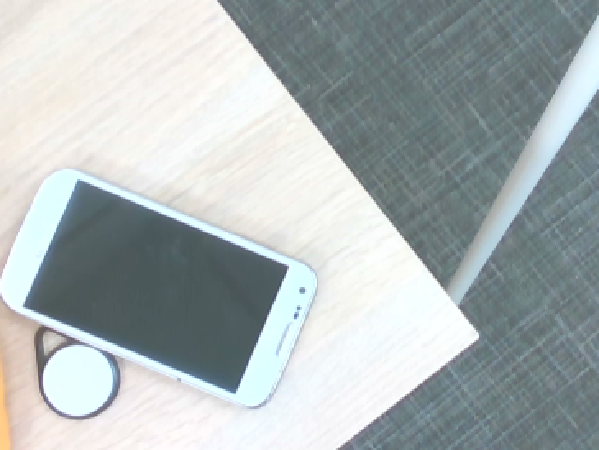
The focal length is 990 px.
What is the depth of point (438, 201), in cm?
119.8
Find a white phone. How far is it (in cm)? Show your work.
Location: (161, 286)
Endpoints: (20, 231), (294, 344)
Apparent span = √((294 − 20)² + (344 − 231)²) = 296 px
Physical span ≈ 12.8 cm
Depth = focal length × physical span ÷ apparent span = 990 × 12.8 ÷ 296 = 42.8 cm
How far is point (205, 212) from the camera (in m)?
0.44
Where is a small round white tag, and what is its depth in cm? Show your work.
Location: (77, 378)
Endpoints: (37, 365), (114, 397)
Apparent span = √((114 − 37)² + (397 − 365)²) = 83 px
Physical span ≈ 3.6 cm
Depth = focal length × physical span ÷ apparent span = 990 × 3.6 ÷ 83 = 42.9 cm
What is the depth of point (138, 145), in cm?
44.0
